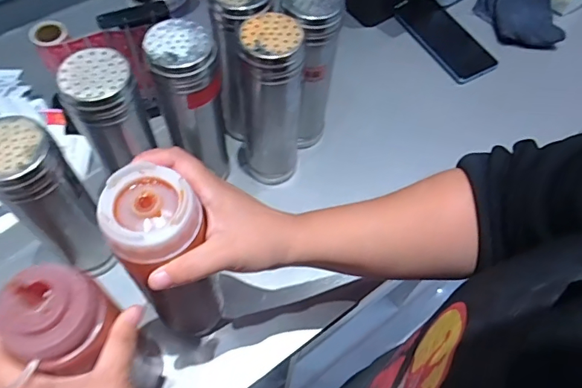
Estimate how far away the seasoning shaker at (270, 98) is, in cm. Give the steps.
Endpoints: (270, 11), (270, 185)
True size ≈ 18.8 cm
Size in pixels = 185 - 11 = 174 px
Focal length ≈ 470 px
Depth = focal length × true size / size in pixels = 470 × 18.8 / 174 = 50.8 cm
